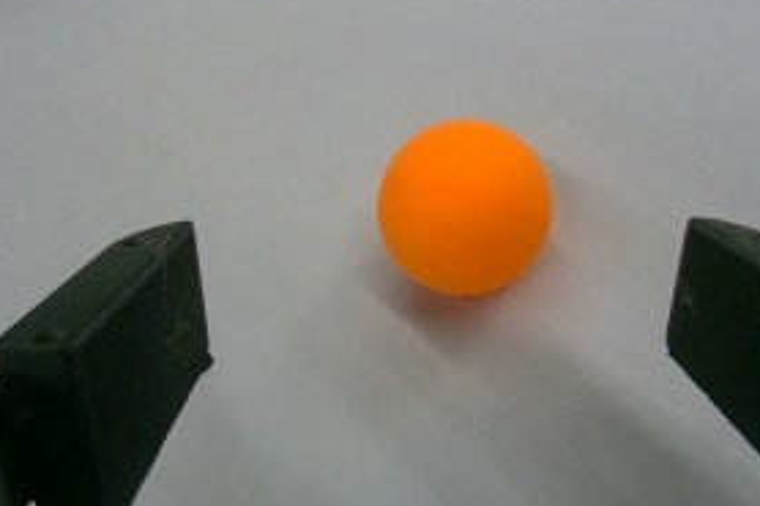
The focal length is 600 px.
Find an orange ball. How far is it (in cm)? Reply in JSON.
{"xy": [466, 192], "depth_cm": 12.4}
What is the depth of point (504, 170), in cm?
12.6
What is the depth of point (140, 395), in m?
0.080
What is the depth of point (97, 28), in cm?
25.9
